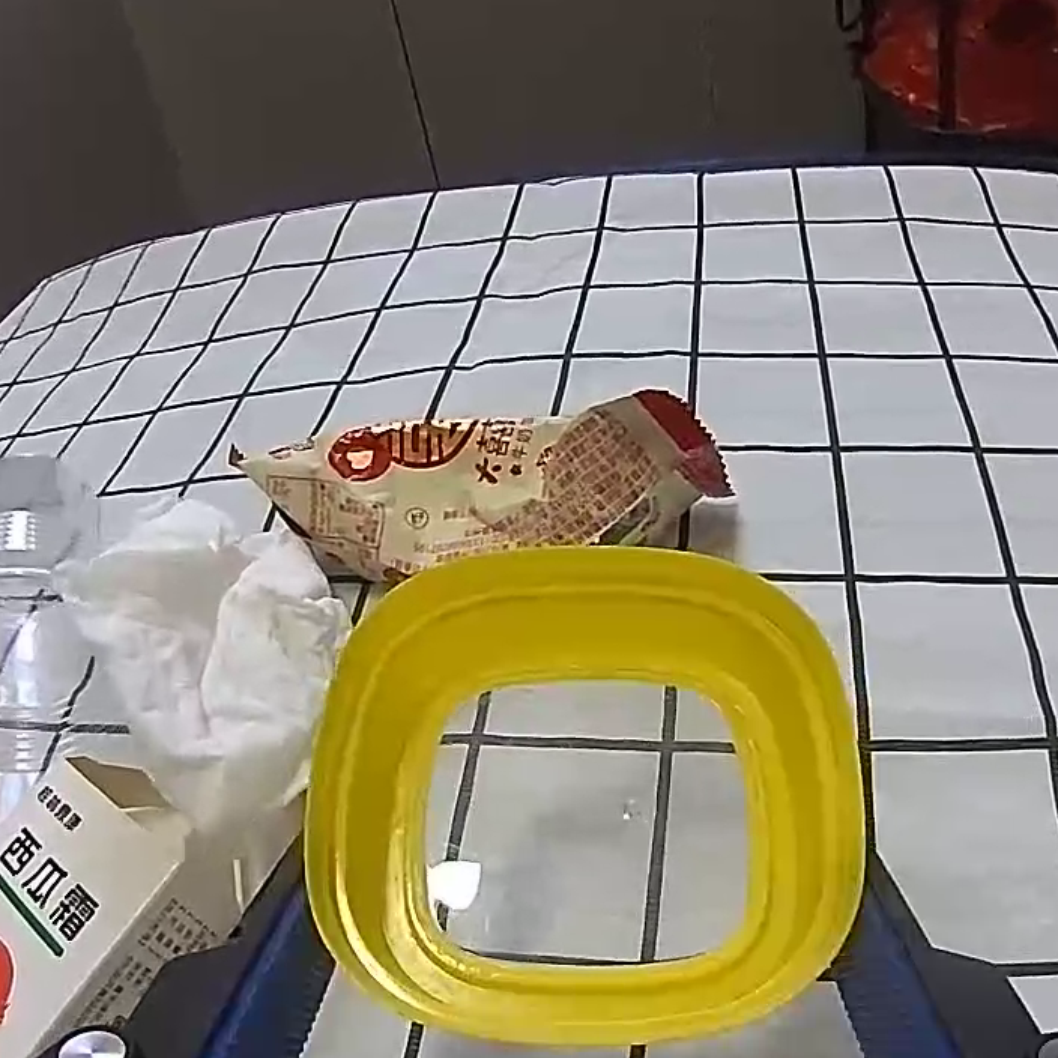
> Would the white tissue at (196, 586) be cut away before the middle if you cropped the photo bit by bit from its left side?
yes
> Suppose the white tissue and the snack wrapper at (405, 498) swapped spots. In the image, which side of the white tissue would the snack wrapper then be on: left or right?
left
> For a time-of-flight sensor at the lens, would the yellow lid or the snack wrapper return its echo later? Answer the yellow lid or the snack wrapper.
the snack wrapper
